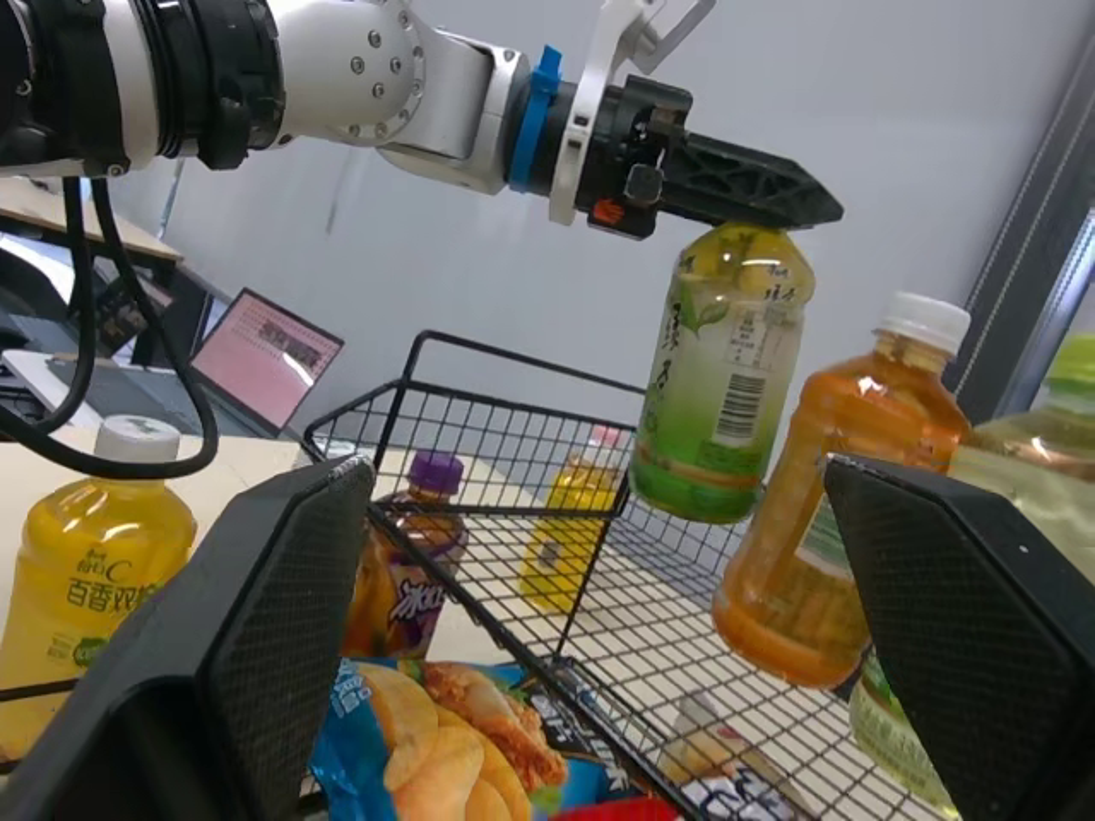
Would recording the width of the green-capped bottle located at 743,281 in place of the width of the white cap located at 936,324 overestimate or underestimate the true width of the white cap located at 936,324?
Overestimate.
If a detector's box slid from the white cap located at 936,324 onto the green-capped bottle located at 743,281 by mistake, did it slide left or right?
Left.
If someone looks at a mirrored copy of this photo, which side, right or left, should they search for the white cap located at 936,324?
Left.
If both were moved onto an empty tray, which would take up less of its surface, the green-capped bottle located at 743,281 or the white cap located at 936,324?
The white cap.
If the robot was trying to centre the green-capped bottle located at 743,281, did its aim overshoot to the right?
No.
